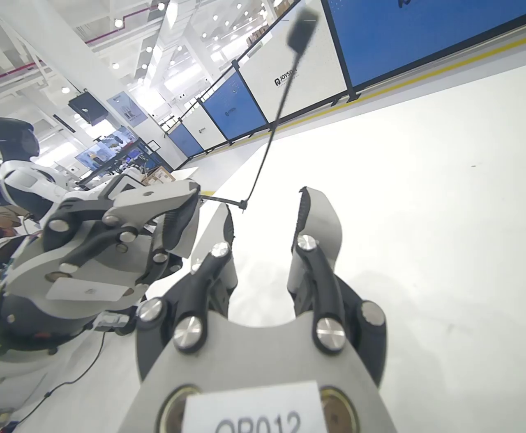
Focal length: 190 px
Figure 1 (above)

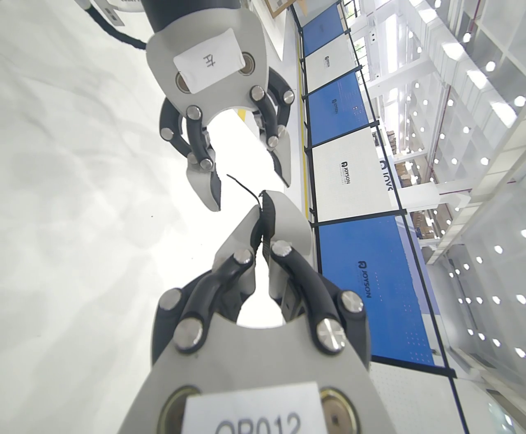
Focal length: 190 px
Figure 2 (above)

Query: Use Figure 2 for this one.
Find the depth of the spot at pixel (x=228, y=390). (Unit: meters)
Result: 0.05m
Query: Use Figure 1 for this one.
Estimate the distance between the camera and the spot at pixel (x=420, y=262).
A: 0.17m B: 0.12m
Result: A
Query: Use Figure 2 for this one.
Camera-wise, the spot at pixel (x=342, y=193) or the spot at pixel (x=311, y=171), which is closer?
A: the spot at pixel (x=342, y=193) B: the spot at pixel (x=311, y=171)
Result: A
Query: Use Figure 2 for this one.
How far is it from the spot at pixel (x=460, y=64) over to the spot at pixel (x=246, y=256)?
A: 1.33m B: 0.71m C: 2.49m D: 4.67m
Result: D
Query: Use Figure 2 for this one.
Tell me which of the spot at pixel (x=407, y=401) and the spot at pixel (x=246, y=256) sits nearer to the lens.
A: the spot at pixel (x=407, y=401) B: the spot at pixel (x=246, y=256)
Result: B
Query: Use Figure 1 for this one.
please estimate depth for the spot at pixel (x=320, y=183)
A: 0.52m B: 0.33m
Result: B
